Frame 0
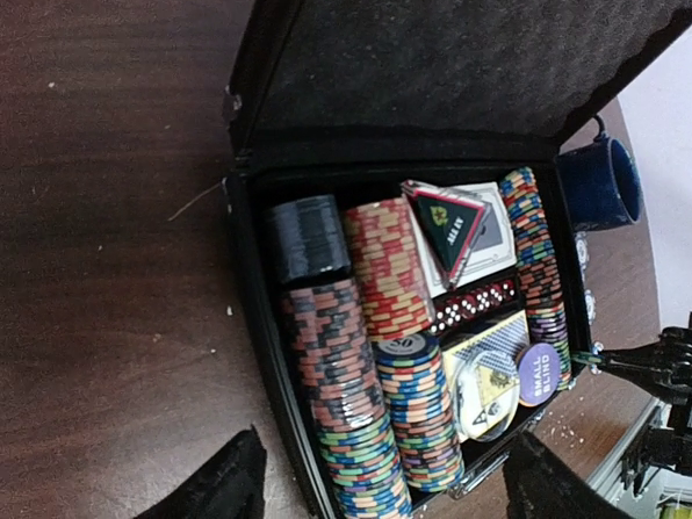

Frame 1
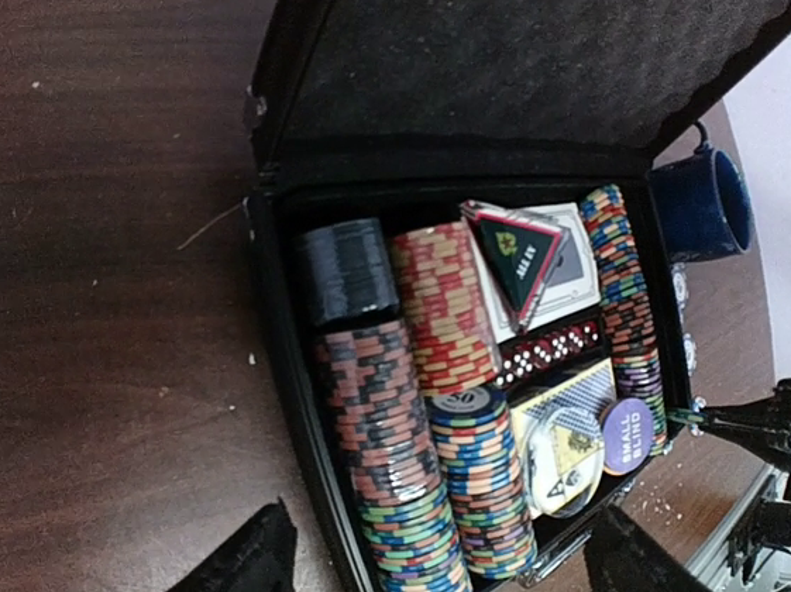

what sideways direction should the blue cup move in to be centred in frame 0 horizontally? left
